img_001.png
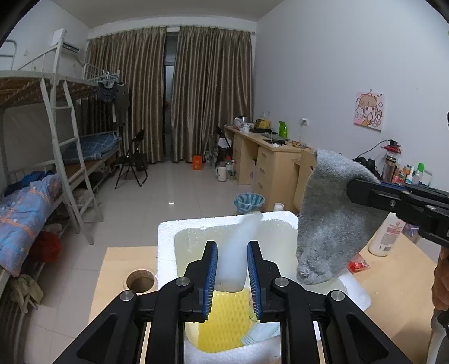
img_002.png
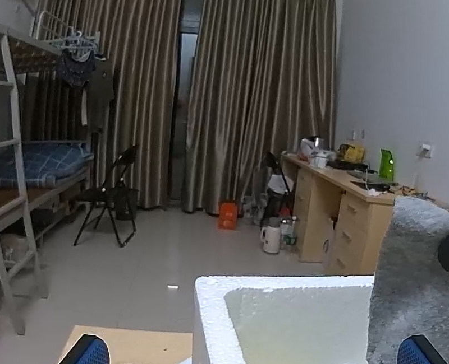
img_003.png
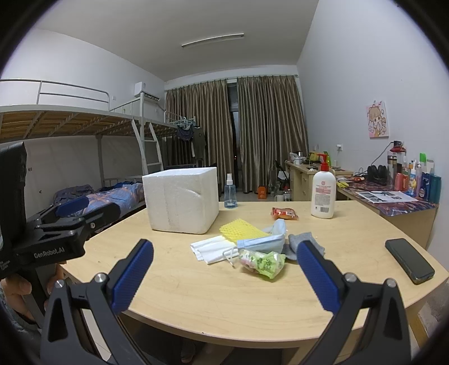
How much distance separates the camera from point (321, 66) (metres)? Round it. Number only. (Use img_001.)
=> 1.5
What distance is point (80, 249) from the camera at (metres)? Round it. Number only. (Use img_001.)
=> 1.2
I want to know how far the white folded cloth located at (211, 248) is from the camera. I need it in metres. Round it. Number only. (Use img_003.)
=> 0.4
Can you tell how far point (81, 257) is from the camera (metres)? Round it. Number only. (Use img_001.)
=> 1.1
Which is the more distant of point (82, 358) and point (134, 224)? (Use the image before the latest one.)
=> point (134, 224)
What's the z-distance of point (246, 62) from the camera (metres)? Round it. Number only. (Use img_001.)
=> 3.0
